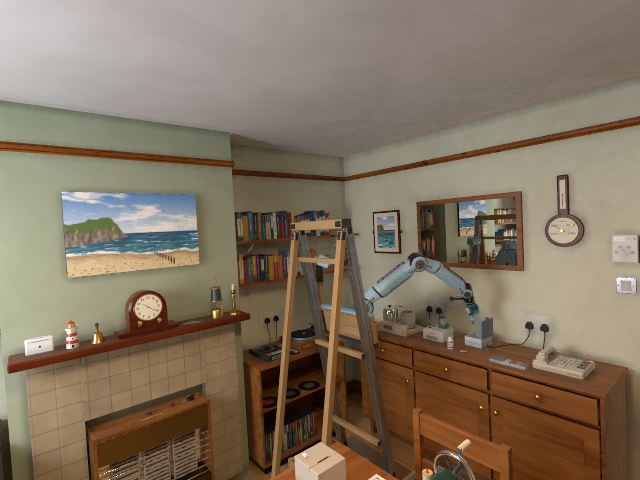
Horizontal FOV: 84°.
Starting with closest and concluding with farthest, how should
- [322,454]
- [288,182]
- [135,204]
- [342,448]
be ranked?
1. [322,454]
2. [342,448]
3. [135,204]
4. [288,182]

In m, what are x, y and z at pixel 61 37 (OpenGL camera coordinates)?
(-0.879, 0.688, -1.214)

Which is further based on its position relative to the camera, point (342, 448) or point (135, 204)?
point (135, 204)

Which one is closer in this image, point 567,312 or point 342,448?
point 342,448

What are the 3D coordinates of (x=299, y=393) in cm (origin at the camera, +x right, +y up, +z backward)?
(-15.5, -116.0, -270.1)

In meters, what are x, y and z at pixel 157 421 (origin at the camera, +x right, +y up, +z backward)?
(-0.913, -1.020, -2.007)

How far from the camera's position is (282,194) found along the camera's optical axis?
3103 millimetres

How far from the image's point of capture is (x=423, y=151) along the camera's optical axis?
2.85m

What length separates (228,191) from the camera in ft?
8.08

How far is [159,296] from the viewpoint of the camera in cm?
203.9

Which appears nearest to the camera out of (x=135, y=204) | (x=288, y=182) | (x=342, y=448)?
(x=342, y=448)

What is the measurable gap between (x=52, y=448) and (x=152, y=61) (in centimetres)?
190.5

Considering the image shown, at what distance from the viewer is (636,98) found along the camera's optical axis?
6.100 feet

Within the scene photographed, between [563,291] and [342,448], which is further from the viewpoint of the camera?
[563,291]

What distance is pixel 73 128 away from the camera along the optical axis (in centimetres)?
190.1

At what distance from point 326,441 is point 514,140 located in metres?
2.14

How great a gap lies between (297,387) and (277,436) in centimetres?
70.5

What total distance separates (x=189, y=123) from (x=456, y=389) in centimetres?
236.1

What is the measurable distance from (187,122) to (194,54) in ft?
2.94

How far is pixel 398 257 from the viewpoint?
3111 mm

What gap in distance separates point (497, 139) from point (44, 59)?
2.48 m

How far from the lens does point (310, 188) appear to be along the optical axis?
3.30 meters

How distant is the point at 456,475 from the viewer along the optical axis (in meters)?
1.05
